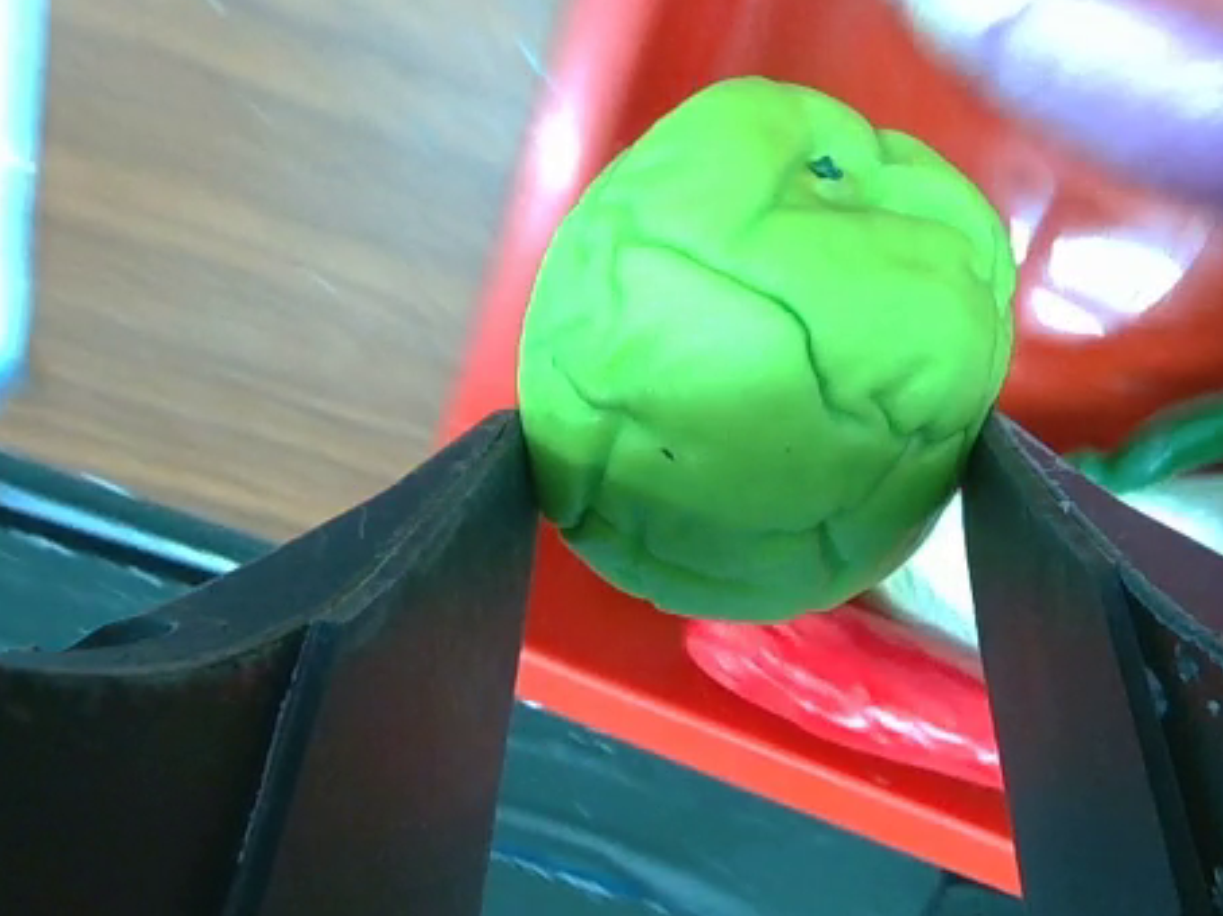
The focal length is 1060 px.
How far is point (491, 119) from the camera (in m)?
0.266
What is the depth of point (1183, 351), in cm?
25.7
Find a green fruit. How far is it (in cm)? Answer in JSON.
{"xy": [769, 332], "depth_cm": 11.7}
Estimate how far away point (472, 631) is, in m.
0.074
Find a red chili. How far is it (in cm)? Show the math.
Pixel: (839, 669)
Edge pixels: (827, 737), (885, 621)
Size in the image = √((885 - 827)² + (737 - 621)²) = 130 px
Real size ≈ 2.6 cm
Depth = focal length × real size / size in the image = 1060 × 2.6 / 130 = 21.2 cm
